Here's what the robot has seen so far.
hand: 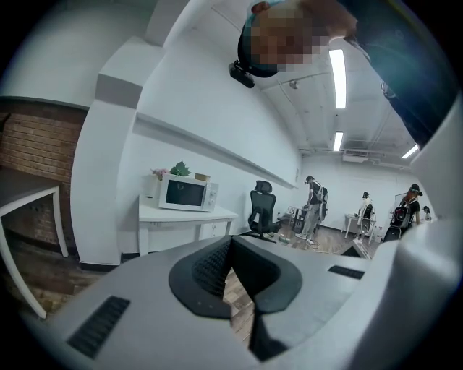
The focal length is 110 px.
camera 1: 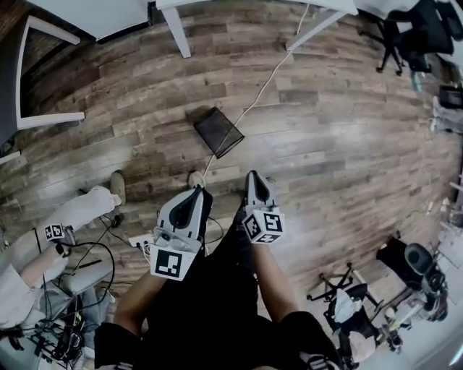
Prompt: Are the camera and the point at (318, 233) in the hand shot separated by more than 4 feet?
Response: Yes.

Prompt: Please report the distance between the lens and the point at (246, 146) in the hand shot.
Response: Roughly 5.4 feet from the viewpoint.

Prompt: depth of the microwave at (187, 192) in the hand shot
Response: Close to 2.5 feet.

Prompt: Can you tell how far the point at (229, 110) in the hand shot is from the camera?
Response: Its depth is about 4.4 feet.

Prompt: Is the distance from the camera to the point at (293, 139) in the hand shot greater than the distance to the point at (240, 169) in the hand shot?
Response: Yes.

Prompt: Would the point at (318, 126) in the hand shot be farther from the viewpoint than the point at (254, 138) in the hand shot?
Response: Yes.

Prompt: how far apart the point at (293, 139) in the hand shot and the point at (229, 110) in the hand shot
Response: About 10.0 feet, straight-line.

